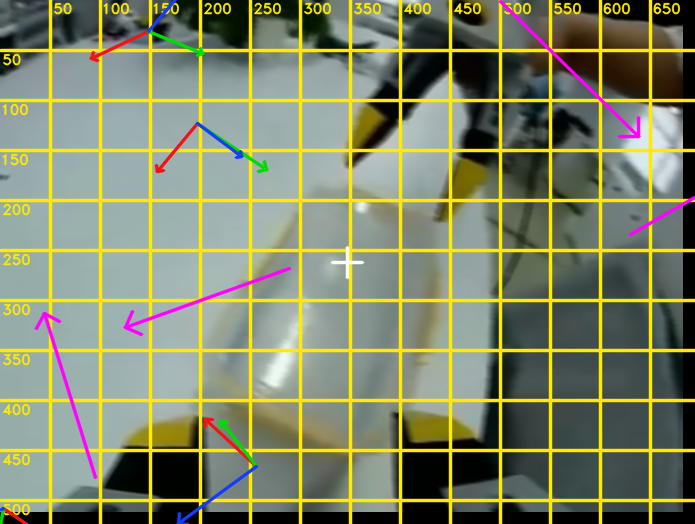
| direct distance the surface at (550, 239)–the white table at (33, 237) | 118.0 inches |
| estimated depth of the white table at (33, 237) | 7.7 inches |
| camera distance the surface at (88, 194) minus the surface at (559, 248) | -81.2 inches |
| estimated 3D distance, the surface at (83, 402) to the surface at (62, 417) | 0.8 inches |
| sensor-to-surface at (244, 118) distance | 16.4 inches |
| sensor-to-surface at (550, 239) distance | 91.8 inches |
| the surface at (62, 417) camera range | 5.1 inches |
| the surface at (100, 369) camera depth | 6.4 inches |
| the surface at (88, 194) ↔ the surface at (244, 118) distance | 9.6 inches |
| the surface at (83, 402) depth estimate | 5.7 inches |
